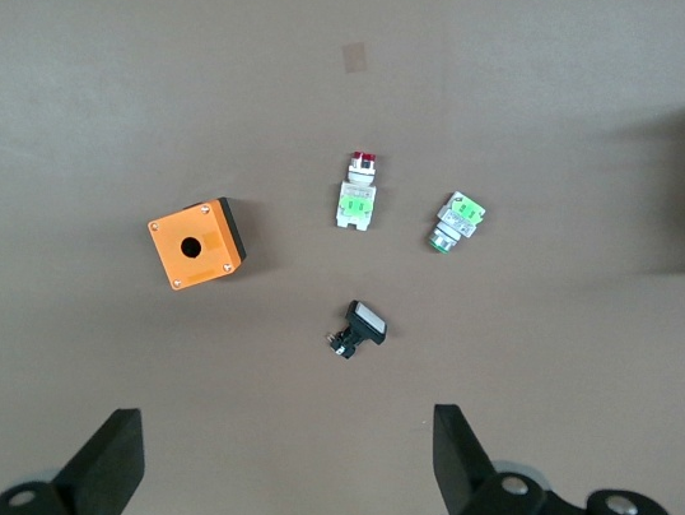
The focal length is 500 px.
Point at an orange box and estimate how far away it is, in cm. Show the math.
Position in the image: (197, 241)
Endpoints: (186, 209), (210, 280)
Apparent span = sqrt((210 - 186)**2 + (280 - 209)**2) = 75 px
True span ~ 7.8 cm
Depth = focal length * true span / apparent span = 500 * 7.8 / 75 = 52.0 cm
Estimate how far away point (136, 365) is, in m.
0.61
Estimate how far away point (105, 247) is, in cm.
58.5
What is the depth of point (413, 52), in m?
0.53
